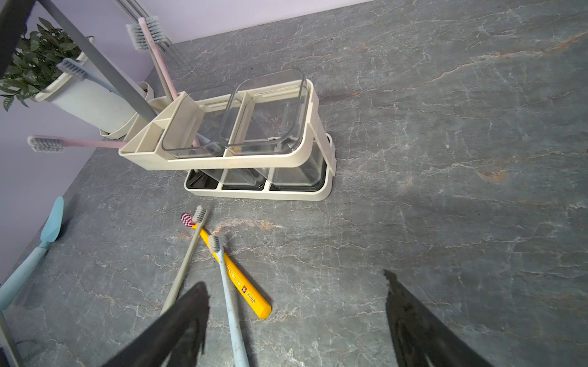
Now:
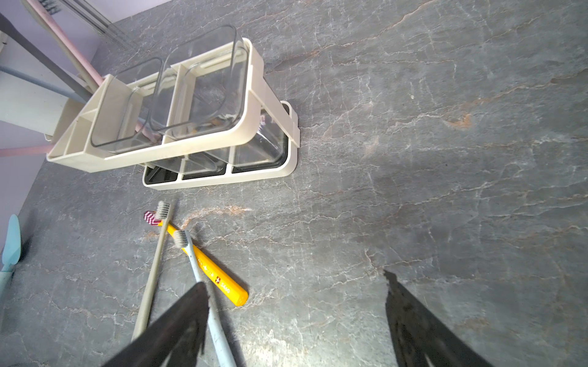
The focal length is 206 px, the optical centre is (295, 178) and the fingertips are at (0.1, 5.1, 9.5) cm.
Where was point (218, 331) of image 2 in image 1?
[238, 340]
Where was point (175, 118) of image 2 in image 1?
[236, 136]
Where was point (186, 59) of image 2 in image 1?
[252, 88]
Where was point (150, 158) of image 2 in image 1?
[206, 166]
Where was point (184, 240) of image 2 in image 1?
[217, 245]
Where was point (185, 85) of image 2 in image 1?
[247, 110]
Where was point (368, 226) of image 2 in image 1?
[397, 261]
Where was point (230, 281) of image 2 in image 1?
[255, 292]
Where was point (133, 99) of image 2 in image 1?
[197, 114]
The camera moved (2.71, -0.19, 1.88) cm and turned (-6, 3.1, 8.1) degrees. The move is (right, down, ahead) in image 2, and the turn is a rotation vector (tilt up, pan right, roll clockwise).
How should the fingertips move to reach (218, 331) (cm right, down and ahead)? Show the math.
In image 1: (238, 340)
Lens distortion: small
With the camera's turn undone = (238, 340) rotated by (6, -3.1, -8.1) degrees = (251, 316)
Parallax in x = 251 − 218 = 33 px
Pixels from centre = 251 − 295 = -44 px
Depth = (focal length × move right − pixels from centre × move ahead) ÷ parallax = (206 × 2.71 − (-44) × 1.88) ÷ 33 = (558.26 − (-82.72)) ÷ 33 = 640.98 ÷ 33 = 19.4 cm
Right of the camera ≈ -7.3 cm
Down from the camera ≈ 13.5 cm
Offset = (right, down, depth) − fingertips = (-7.3, 13.5, 19.4) − (0.1, 5.1, 9.5) = (-7.4, 8.4, 9.9) cm
Between the fingers? no
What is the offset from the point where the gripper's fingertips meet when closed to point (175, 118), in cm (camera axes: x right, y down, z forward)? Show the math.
In image 1: (236, 136)
Lens distortion: small
With the camera's turn undone = (236, 136) rotated by (6, -3.1, -8.1) degrees = (215, 122)
Parallax in x = 215 − 175 = 40 px
Pixels from centre = 215 − 295 = -80 px
Depth = (focal length × move right − pixels from centre × move ahead) ÷ parallax = (206 × 2.71 − (-80) × 1.88) ÷ 40 = (558.26 − (-150.4)) ÷ 40 = 708.66 ÷ 40 = 17.7 cm
Right of the camera ≈ -10.3 cm
Down from the camera ≈ -4.8 cm
Offset = (right, down, depth) − fingertips = (-10.3, -4.8, 17.7) − (0.1, 5.1, 9.5) = (-10.4, -9.9, 8.2) cm
Between the fingers? no
